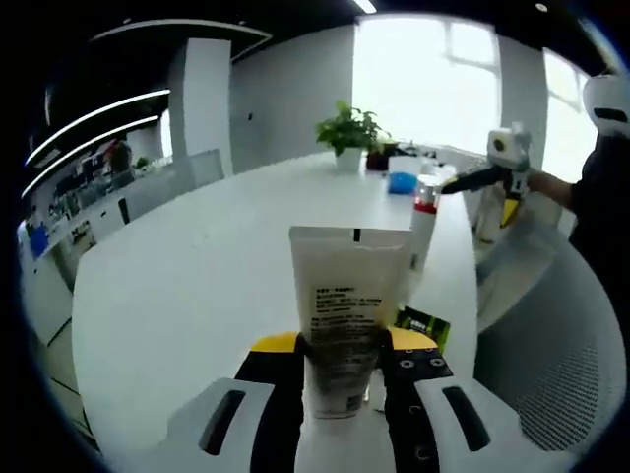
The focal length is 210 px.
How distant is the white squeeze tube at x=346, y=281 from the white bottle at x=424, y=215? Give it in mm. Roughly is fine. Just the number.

249

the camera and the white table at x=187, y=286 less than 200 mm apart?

no

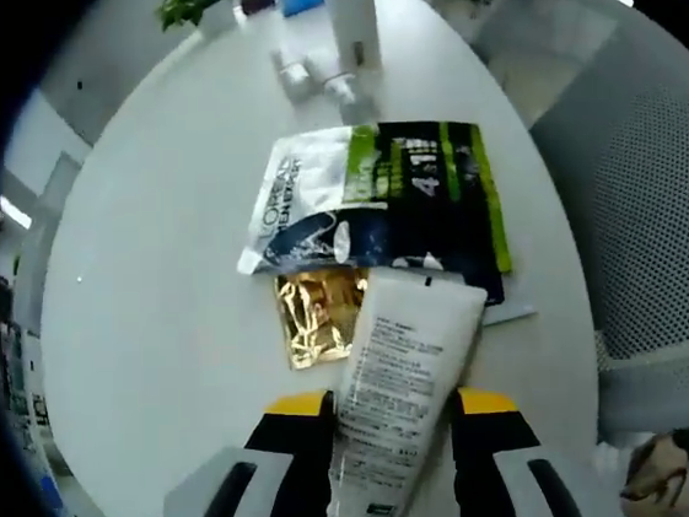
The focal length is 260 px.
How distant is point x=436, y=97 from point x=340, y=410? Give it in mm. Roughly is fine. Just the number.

235

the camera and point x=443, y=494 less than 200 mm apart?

yes

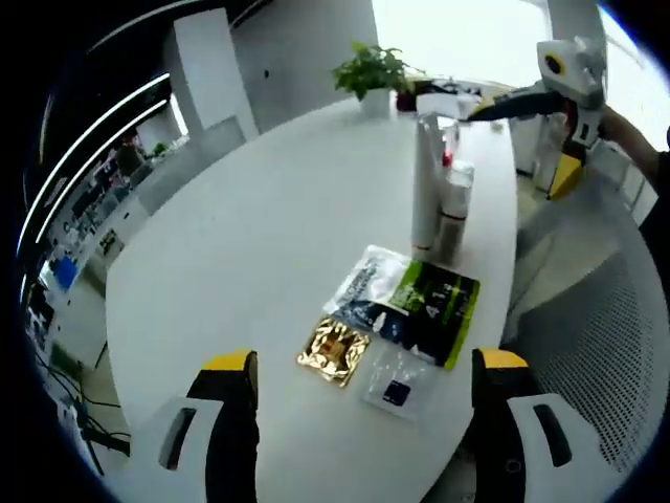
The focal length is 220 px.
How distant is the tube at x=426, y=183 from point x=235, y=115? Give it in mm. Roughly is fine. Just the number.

1943

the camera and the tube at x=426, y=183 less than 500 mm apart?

yes

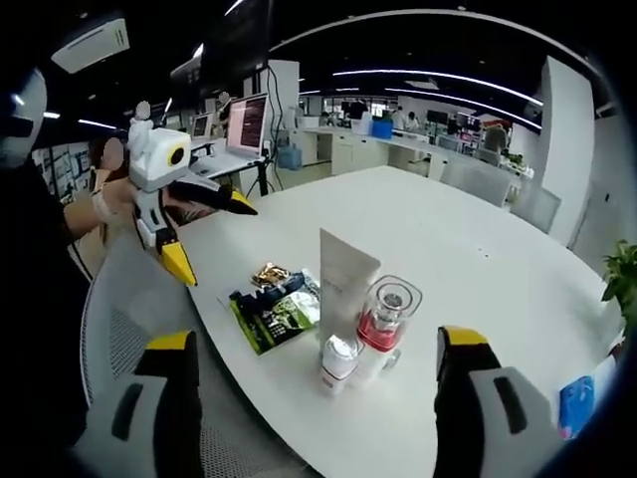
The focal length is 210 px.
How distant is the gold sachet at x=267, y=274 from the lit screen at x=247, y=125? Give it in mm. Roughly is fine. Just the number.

600

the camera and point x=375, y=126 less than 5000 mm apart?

yes

